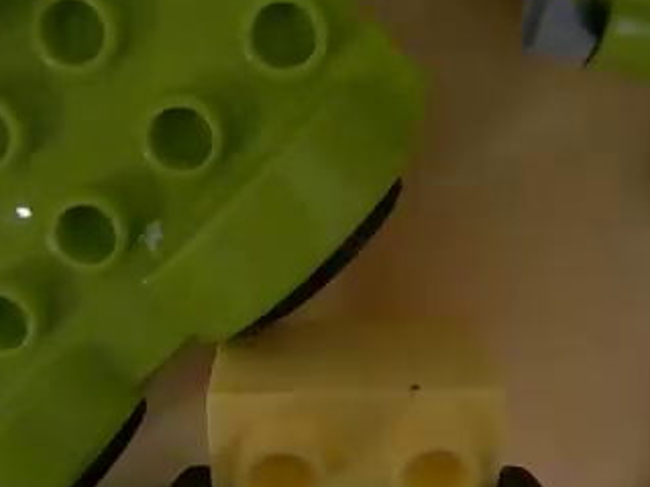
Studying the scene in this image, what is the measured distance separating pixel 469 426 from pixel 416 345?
0.047ft

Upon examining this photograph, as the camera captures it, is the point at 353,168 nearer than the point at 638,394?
Yes

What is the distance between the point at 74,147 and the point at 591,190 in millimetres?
71

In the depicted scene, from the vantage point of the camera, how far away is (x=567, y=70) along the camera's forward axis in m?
0.109

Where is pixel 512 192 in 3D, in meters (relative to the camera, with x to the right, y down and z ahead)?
(0.027, -0.007, 0.115)

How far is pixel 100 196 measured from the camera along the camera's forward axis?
0.086 metres

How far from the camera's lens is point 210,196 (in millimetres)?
87

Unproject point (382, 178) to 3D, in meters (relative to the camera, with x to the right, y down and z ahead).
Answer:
(0.006, -0.007, 0.085)

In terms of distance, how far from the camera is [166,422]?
12.8 cm

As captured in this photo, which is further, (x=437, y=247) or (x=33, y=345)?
(x=437, y=247)

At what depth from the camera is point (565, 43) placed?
93 millimetres

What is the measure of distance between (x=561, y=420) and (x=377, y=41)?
0.072 metres

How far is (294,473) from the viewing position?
0.285 feet

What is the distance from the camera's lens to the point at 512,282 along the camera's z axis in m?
0.119

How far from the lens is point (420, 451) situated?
8.7 cm

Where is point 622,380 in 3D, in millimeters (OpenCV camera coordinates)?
(47, 21, 124)

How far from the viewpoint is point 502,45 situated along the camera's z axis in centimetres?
10.8

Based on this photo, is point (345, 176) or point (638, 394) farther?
point (638, 394)

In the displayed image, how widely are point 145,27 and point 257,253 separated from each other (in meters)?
0.026

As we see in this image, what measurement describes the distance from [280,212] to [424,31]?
41mm
